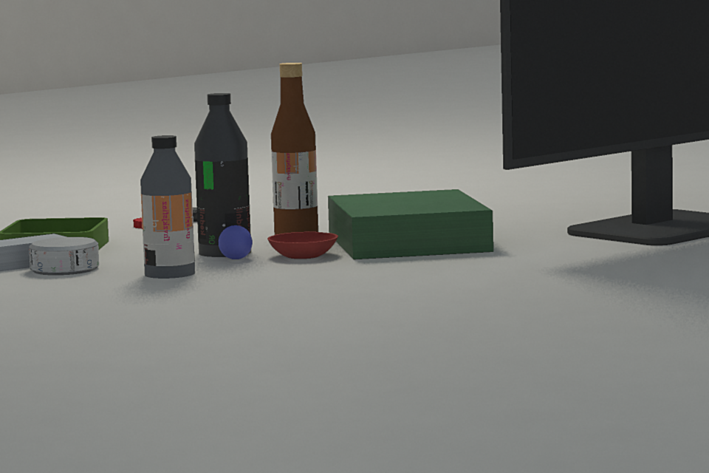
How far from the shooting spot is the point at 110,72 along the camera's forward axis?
5.46 m

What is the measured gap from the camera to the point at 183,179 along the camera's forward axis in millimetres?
2444

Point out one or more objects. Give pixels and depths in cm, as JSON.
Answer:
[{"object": "ball", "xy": [235, 242], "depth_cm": 254.9}, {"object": "bottle", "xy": [220, 176], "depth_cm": 257.8}]

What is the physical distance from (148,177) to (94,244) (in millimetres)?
134

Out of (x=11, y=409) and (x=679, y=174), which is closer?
(x=11, y=409)

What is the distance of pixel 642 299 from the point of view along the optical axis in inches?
87.80

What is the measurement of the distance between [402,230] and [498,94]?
229.1 centimetres

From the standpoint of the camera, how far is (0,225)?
2931 millimetres

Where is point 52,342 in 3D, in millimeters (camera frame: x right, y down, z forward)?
(-309, 109, 2095)

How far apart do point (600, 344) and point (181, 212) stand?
2.107 feet

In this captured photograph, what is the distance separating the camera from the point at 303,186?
271.7cm

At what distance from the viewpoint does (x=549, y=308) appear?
2196 mm

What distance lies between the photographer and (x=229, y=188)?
2582mm

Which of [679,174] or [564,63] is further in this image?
[679,174]

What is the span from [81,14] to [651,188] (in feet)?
9.69

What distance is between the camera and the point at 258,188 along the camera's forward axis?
3241 millimetres

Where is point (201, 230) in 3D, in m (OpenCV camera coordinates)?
(-0.195, -0.008, 2.603)

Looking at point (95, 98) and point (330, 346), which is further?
point (95, 98)
